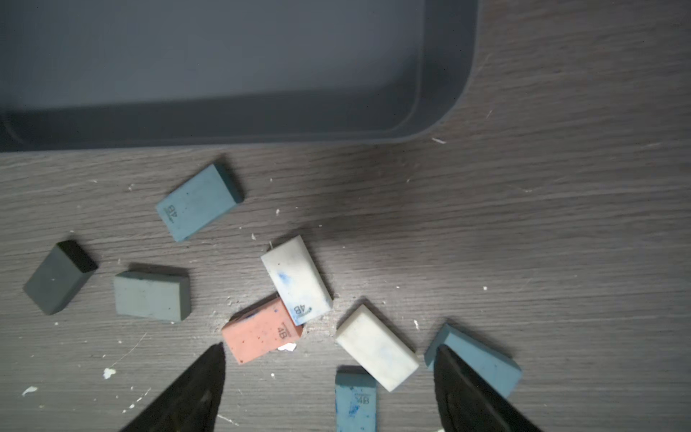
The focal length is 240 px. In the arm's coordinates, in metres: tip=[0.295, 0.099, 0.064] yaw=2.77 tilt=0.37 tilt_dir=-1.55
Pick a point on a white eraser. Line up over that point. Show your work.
White eraser: at (365, 338)
Going straight down, the gripper lands at: (348, 296)
Offset right in the picture ≈ 0.011 m
Offset up in the picture ≈ -0.019 m
Picture right, in the arm's axes = (cos(yaw), sin(yaw)) = (cos(2.77), sin(2.77)) = (-0.932, 0.363)
Picture up, in the arm's axes = (-sin(yaw), cos(yaw)) = (-0.363, -0.932)
Move = offset right × picture right + offset up × picture up = 0.011 × (-0.932, 0.363) + (-0.019) × (-0.363, -0.932) = (-0.003, 0.022) m
Goal = tip + move = (0.295, 0.099) + (-0.003, 0.022) = (0.292, 0.121) m
Length of the move = √((-0.003)² + 0.022²) = 0.022 m
Lined up before moving (within 0.02 m)? 0.022 ≥ 0.02, so no
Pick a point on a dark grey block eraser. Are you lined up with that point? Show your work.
Dark grey block eraser: at (68, 267)
Going straight down, the gripper lands at: (348, 296)
Offset right in the picture ≈ -0.183 m
Offset up in the picture ≈ 0.011 m
Picture right, in the arm's axes = (cos(yaw), sin(yaw)) = (cos(2.77), sin(2.77)) = (-0.932, 0.363)
Picture up, in the arm's axes = (-sin(yaw), cos(yaw)) = (-0.363, -0.932)
Move = offset right × picture right + offset up × picture up = -0.183 × (-0.932, 0.363) + 0.011 × (-0.363, -0.932) = (0.167, -0.077) m
Goal = tip + move = (0.295, 0.099) + (0.167, -0.077) = (0.462, 0.022) m
Length of the move = √(0.167² + (-0.077)²) = 0.184 m
Lined up (within 0.02 m)? 0.184 ≥ 0.02, so no
